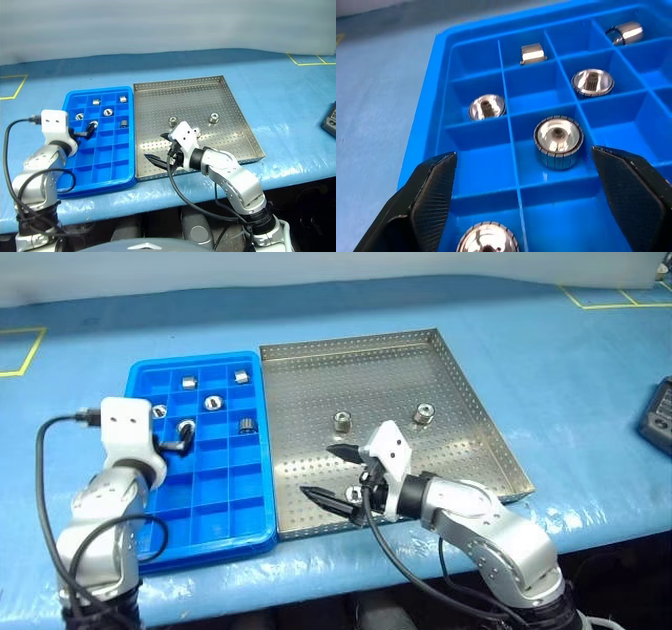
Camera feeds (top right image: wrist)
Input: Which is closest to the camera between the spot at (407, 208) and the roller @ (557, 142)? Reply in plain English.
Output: Weighing the spot at (407, 208) against the roller @ (557, 142) for camera distance, the nearer is the spot at (407, 208).
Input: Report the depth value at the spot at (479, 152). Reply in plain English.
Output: The range from the camera to the spot at (479, 152) is 18.6 cm.
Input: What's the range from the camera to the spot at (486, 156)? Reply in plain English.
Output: Looking through the camera, the spot at (486, 156) is about 18.3 cm away.
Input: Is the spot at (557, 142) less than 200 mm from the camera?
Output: Yes.
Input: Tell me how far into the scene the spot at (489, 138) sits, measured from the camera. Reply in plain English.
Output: Along the camera's viewing axis, the spot at (489, 138) is 17.8 cm out.
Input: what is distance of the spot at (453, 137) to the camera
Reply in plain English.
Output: The spot at (453, 137) is at a depth of 17.2 cm.
